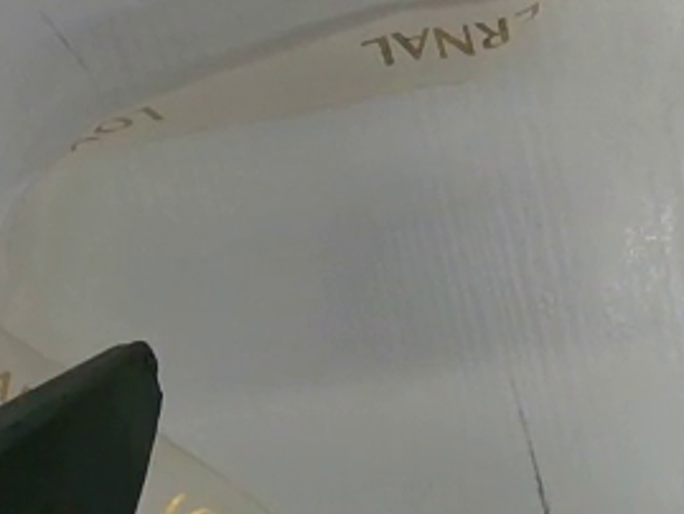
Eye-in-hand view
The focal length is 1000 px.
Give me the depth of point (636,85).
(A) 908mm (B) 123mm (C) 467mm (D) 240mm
(D) 240mm
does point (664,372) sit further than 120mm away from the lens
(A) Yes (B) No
(A) Yes
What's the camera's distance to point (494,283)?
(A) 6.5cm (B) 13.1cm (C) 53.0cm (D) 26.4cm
(D) 26.4cm
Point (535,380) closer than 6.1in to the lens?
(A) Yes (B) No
(B) No
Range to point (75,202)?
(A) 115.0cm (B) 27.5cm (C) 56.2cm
(B) 27.5cm
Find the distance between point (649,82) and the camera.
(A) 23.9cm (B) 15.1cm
(A) 23.9cm
